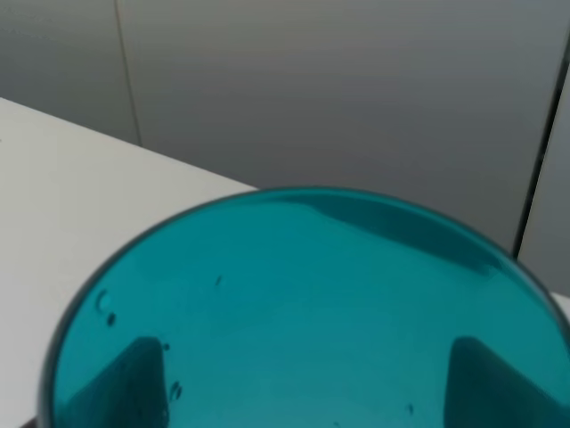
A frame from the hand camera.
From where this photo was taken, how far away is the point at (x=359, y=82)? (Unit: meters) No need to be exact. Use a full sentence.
The point at (x=359, y=82) is at a depth of 0.41 meters.

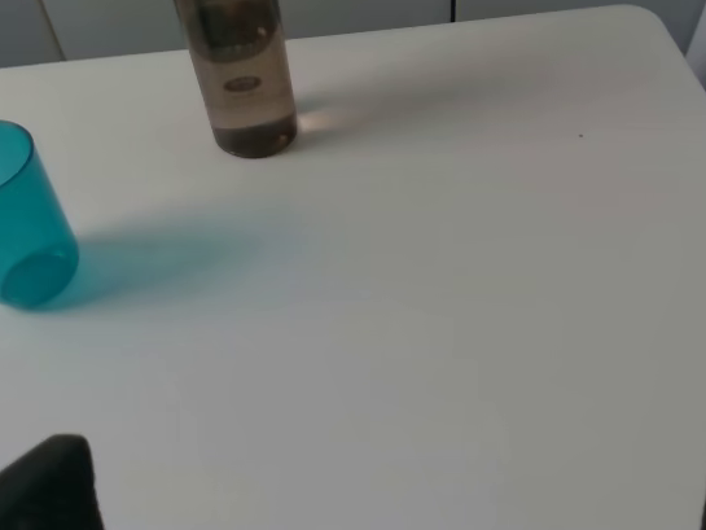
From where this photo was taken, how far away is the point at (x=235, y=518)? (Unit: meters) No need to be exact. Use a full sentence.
The point at (x=235, y=518) is at a depth of 0.34 meters.

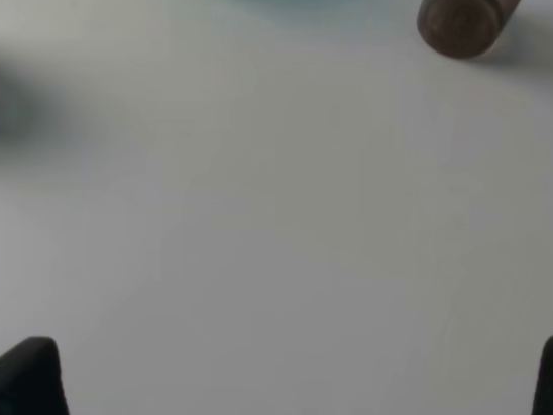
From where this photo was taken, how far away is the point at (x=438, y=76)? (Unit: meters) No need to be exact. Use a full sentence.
The point at (x=438, y=76) is at a depth of 0.41 meters.

